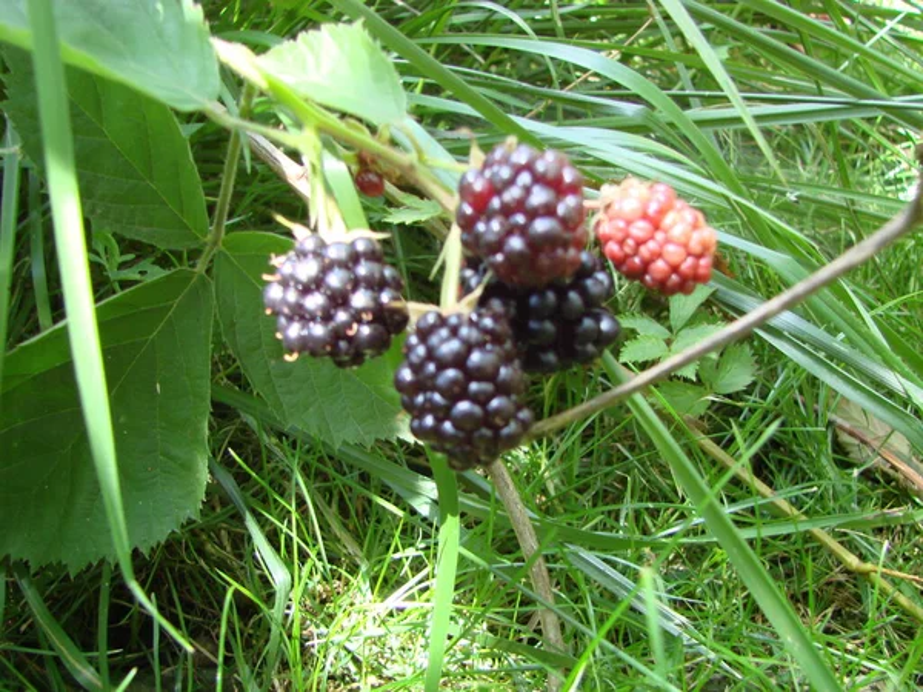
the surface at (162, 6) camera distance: 218mm
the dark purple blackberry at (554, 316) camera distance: 192mm
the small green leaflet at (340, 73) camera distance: 198mm
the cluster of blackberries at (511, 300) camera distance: 192mm
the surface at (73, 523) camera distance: 253mm
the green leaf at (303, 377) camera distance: 257mm
